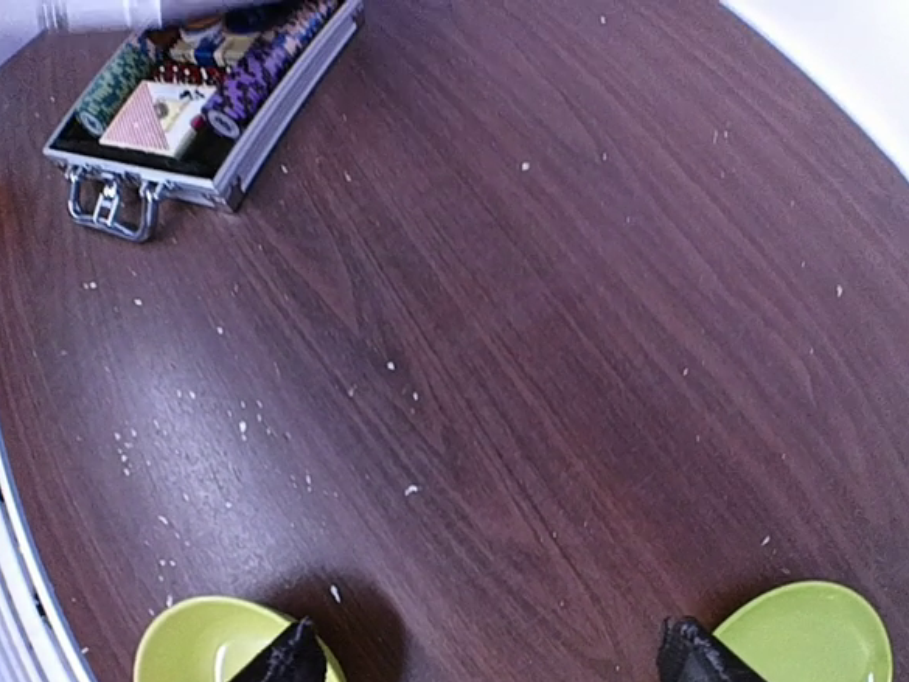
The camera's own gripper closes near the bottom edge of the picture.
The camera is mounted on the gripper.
Q1. Could you tell me the side and height adjustment to line the gripper up with the case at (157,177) (centimeters)?
A1. left by 21.5 centimeters, then up by 8.8 centimeters

Q2. Could you tell me the side and height adjustment to line the gripper up with the smooth lime-green bowl at (202,640) (centimeters)?
A2. left by 14.7 centimeters, then down by 12.9 centimeters

